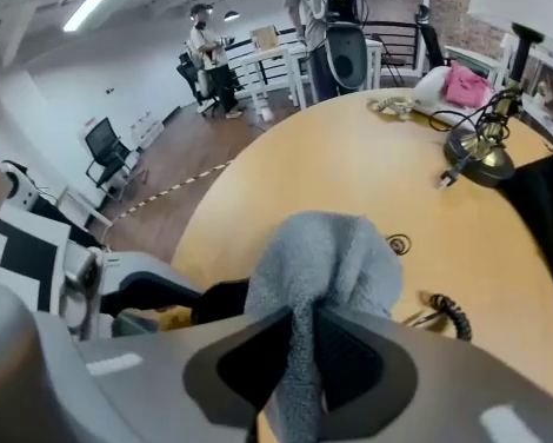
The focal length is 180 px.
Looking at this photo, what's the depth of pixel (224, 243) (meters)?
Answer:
0.234 m.
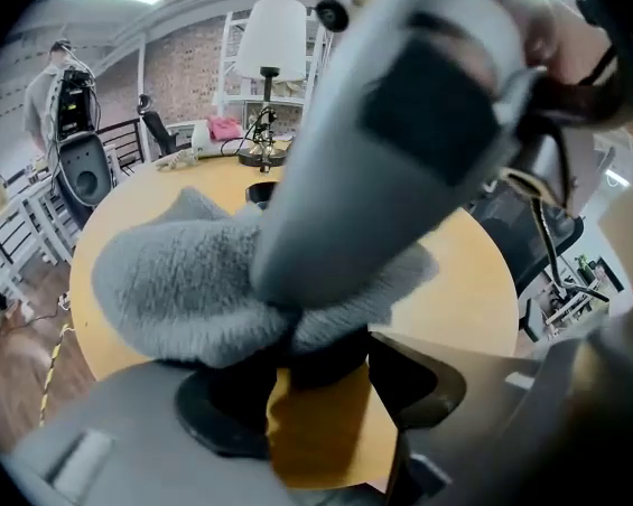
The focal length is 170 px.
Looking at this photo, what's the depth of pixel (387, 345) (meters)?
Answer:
0.056 m.
